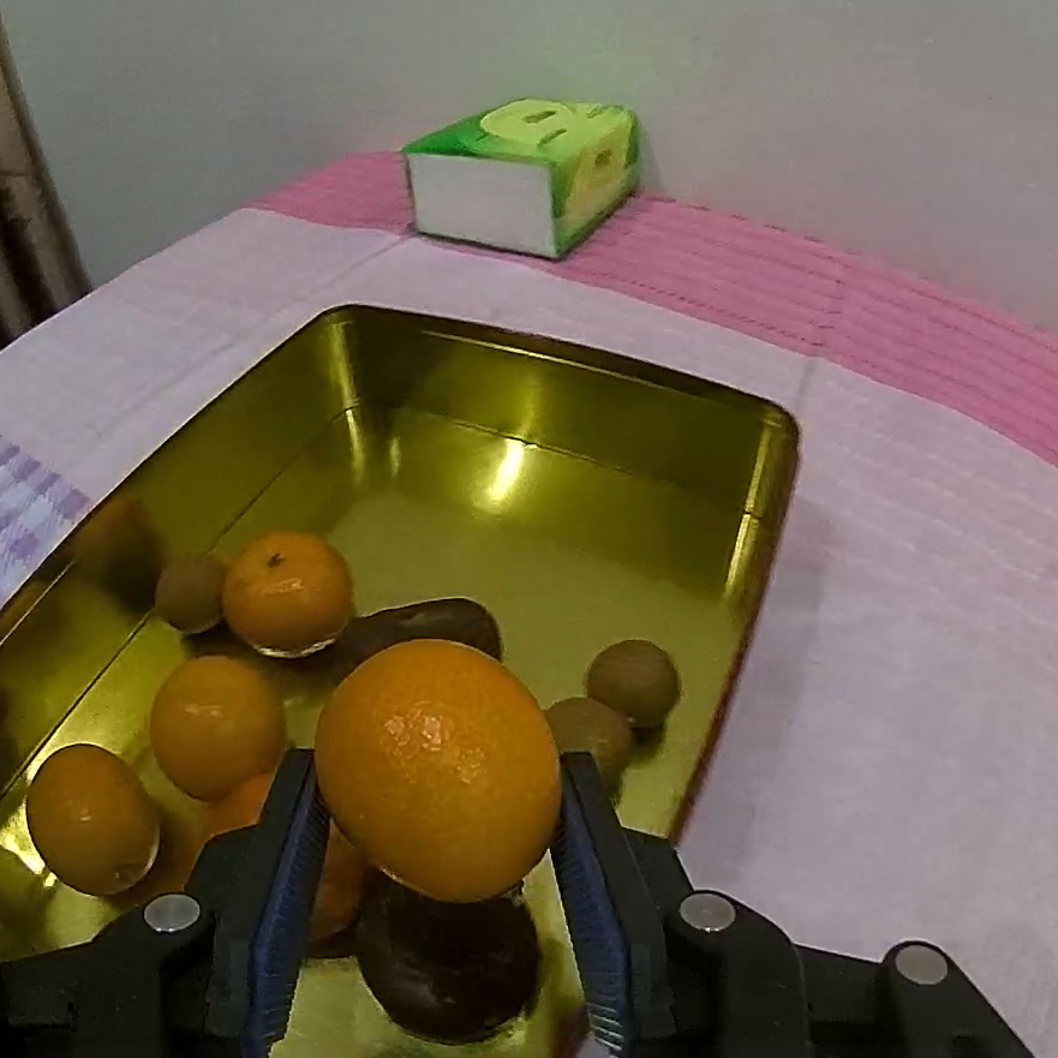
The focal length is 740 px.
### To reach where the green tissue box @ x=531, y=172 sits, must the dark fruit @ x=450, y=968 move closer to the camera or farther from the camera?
farther

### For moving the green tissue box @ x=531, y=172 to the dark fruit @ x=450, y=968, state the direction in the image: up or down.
down

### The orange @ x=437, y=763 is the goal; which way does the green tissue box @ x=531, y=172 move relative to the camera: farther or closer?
closer

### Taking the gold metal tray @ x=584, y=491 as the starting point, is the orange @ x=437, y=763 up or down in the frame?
down

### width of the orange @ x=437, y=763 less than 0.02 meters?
nope

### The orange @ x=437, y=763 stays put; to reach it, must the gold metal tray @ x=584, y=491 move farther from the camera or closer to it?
closer

